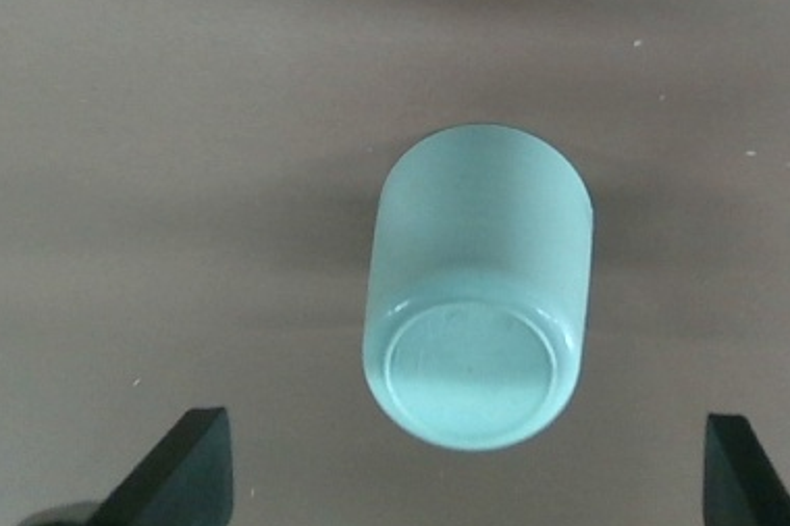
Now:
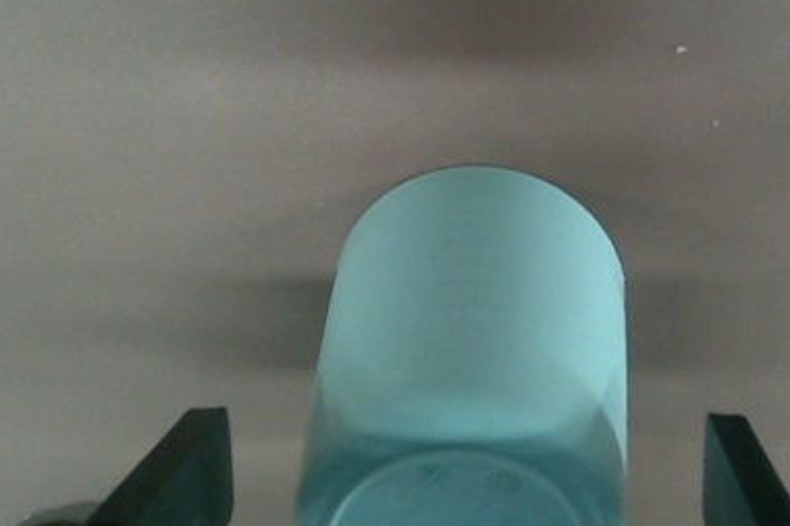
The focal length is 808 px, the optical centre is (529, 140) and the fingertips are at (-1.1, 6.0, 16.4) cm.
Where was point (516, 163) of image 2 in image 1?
[519, 120]
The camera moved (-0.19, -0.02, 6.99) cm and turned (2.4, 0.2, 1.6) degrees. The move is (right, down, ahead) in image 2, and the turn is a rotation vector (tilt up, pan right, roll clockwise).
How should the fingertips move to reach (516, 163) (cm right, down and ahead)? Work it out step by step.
In image 1: (519, 120)
Lens distortion: small
With the camera's turn undone = (519, 120) rotated by (-2.4, -0.2, -1.6) degrees = (516, 154)
Parallax in y = 154 - 163 = -9 px, too small to triangulate
Depth by eye ~ 19.6 cm
Right of the camera = (x - centre x) * depth / focal length = (516 - 529) * 19.6 / 808 = -0.3 cm
Down from the camera = (y - centre y) * depth / focal length = (163 - 140) * 19.6 / 808 = 0.6 cm
Offset = (right, down, depth) - fingertips = (-0.3, 0.6, 19.6) - (-1.1, 6.0, 16.4) = (0.8, -5.4, 3.2) cm
Would the fingertips close on that exact spot? no
